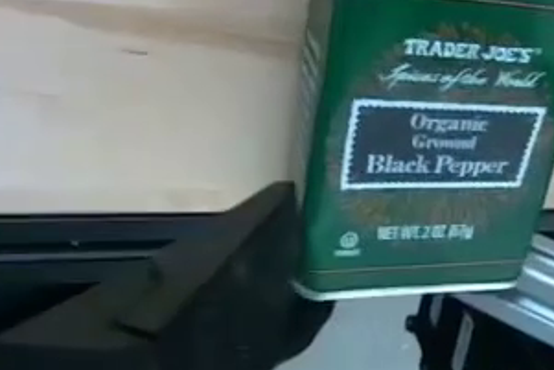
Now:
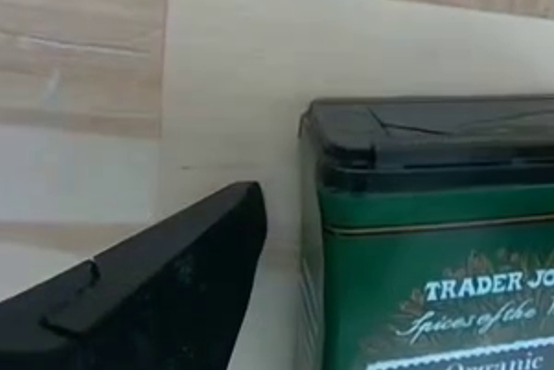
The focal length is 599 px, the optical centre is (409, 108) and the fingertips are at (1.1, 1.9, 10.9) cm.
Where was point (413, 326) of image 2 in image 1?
[392, 74]
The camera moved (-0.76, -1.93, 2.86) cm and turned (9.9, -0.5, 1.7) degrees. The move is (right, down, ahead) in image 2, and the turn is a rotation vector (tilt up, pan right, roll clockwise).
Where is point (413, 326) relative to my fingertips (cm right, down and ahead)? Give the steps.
Same point in image 1: (392, 74)
Lens distortion: small
Without the rotation = (392, 74) rotated by (-9.9, 0.5, -1.7) degrees = (398, 178)
Disparity in y = 178 - 326 = -148 px
Pixels from centre = 178 - 108 = 70 px
Depth = (focal length * move down - pixels from centre * move ahead) / disparity = (599 * (-1.93) - 70 * 2.86) / (-148) = (-1156.07 - 200.2) / (-148) = -1356.27 / (-148) = 9.2 cm
Right of the camera = (x - centre x) * depth / focal length = (413 - 409) * 9.2 / 599 = 0.1 cm
Down from the camera = (y - centre y) * depth / focal length = (326 - 108) * 9.2 / 599 = 3.3 cm
From the fingertips = (right, down, depth) - fingertips = (0.1, 3.3, 9.2) - (1.1, 1.9, 10.9) = (-1.0, 1.4, -1.7) cm
Between the fingers? yes
